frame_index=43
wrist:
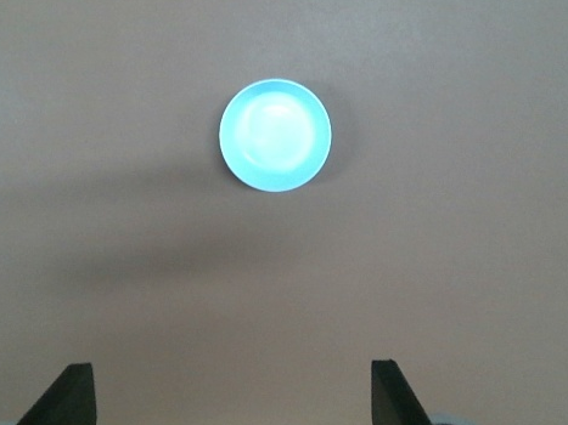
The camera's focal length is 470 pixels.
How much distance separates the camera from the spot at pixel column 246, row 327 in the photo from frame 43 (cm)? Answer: 60.1 cm
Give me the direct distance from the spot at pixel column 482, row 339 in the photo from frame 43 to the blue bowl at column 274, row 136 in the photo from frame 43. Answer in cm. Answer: 36.9 cm
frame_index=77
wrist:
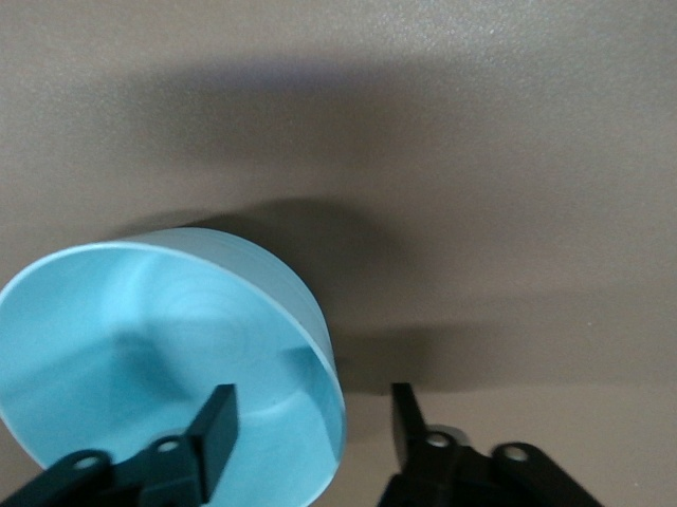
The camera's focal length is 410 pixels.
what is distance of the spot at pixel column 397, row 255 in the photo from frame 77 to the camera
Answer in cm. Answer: 15.1 cm
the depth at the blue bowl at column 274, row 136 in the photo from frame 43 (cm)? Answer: 53.7 cm
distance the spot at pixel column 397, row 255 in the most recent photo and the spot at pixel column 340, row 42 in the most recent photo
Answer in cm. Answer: 7.3 cm
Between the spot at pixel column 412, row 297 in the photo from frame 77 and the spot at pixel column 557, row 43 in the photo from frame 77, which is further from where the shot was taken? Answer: the spot at pixel column 412, row 297 in the photo from frame 77
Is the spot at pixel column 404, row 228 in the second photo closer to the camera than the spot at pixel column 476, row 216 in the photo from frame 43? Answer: yes
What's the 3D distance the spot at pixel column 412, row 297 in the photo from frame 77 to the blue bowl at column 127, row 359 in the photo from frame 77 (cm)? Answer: 12.2 cm
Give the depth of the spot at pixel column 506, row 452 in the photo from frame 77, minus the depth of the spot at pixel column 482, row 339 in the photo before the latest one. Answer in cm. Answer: -50.4 cm
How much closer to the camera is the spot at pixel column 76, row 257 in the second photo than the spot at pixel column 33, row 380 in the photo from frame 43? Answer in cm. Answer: 48.3 cm
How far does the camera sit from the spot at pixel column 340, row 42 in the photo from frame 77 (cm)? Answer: 12.5 cm
